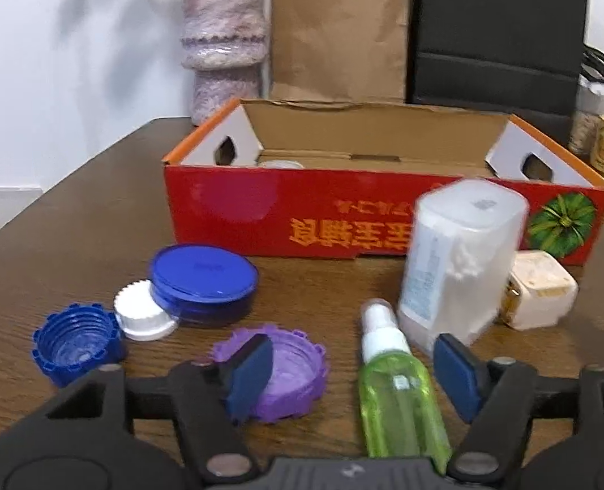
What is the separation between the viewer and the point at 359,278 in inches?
11.00

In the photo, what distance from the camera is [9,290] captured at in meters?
0.267

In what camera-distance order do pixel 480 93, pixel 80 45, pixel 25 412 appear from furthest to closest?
pixel 80 45, pixel 480 93, pixel 25 412

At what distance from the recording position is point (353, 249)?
292 millimetres

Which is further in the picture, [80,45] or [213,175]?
[80,45]

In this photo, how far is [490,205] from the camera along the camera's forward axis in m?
0.196

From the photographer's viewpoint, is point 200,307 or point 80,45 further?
point 80,45

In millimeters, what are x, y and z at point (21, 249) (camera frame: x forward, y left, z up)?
(318, 252, -5)

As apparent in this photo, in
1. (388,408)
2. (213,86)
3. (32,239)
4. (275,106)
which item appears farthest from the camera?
(213,86)

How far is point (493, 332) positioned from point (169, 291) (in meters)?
0.188

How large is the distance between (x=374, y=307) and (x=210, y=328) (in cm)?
9.5

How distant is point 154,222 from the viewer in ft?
1.162

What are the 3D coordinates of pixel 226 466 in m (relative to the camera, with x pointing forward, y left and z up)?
(0.061, 0.013, -0.035)

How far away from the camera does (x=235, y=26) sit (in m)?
0.524

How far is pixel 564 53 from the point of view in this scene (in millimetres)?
474

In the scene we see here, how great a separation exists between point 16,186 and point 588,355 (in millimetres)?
1097

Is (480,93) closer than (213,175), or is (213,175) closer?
(213,175)

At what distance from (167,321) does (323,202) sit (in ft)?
0.404

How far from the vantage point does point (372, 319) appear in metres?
0.212

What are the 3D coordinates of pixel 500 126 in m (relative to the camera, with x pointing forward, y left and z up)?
(0.448, -0.233, 0.142)

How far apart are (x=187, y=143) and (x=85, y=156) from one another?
61.1 cm

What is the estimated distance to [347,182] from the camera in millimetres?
263

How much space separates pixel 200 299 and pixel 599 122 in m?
0.596
